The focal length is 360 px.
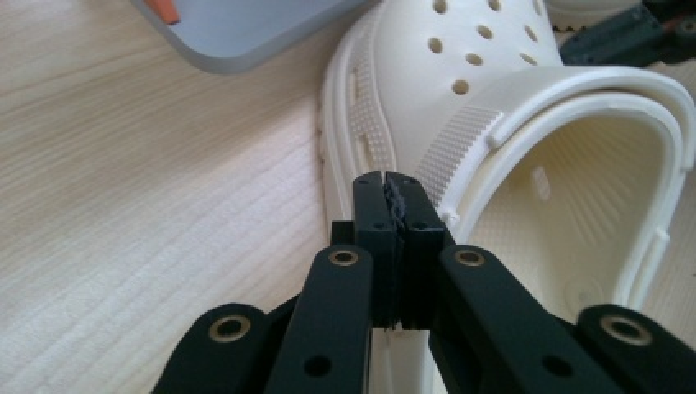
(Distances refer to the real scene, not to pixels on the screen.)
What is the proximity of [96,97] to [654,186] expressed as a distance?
229 mm

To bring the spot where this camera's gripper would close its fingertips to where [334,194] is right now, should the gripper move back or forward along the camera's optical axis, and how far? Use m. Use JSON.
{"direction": "forward", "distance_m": 0.047}

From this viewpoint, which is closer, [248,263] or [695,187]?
[248,263]

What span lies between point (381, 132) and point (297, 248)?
0.208ft

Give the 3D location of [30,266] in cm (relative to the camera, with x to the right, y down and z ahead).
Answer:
(-11.6, 2.5, 12.9)

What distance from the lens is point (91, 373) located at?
123mm

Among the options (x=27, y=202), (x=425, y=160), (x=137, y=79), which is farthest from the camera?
(x=137, y=79)

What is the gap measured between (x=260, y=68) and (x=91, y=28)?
0.079 metres

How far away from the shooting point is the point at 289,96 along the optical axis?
7.32 inches

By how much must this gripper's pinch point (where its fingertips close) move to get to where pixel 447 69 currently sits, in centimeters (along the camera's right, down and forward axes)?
(2.8, -5.1, 2.4)

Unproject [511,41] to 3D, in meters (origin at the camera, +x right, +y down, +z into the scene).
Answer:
(0.067, -0.064, 0.146)

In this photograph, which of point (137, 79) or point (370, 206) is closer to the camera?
point (370, 206)

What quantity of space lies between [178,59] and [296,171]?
0.081m

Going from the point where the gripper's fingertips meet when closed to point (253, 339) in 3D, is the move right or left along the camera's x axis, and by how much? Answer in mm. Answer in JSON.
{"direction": "left", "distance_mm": 25}

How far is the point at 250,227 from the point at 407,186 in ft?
0.275

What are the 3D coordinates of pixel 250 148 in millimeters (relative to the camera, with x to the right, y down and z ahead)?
(-47, -23, 169)

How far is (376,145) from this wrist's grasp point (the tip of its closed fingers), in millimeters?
33

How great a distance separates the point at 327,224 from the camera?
16.6cm

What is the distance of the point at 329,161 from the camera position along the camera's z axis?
163mm

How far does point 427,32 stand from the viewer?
0.146 metres

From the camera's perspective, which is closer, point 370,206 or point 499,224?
point 370,206

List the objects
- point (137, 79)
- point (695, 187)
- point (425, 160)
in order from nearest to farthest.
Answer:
point (425, 160) → point (137, 79) → point (695, 187)

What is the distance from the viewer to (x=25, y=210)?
0.135 m

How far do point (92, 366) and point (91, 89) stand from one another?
0.380ft

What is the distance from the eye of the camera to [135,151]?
0.154 meters

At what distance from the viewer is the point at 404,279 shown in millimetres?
83

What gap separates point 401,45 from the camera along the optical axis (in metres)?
0.146
